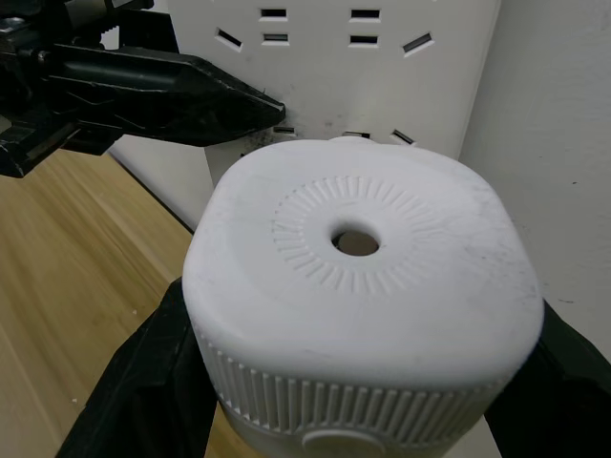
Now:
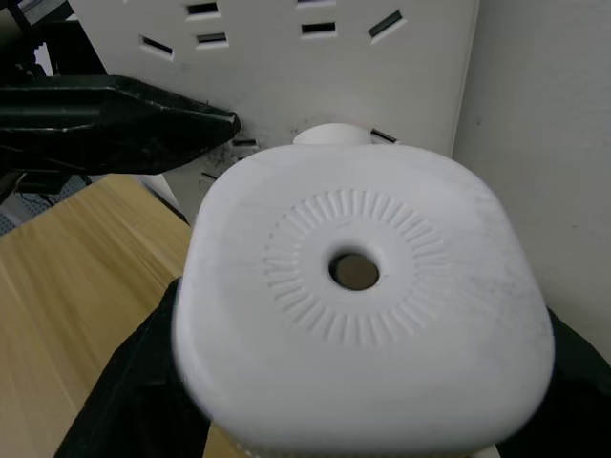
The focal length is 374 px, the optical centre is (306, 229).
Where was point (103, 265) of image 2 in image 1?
[63, 229]
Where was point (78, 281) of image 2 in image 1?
[34, 243]
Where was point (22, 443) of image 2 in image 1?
out of view
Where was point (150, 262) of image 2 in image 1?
[114, 232]
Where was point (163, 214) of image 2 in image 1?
[131, 186]
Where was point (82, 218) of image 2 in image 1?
[42, 179]
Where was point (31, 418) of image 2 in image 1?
out of view
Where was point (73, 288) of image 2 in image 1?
[28, 249]
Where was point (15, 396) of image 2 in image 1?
out of view
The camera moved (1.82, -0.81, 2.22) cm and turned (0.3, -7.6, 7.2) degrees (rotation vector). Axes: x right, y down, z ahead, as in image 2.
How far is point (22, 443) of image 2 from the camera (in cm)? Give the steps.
Match in image 1: out of view, so can't triangulate
Depth ≈ 29.9 cm
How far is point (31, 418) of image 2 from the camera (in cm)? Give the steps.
Match in image 1: out of view, so can't triangulate
Depth ≈ 31.2 cm
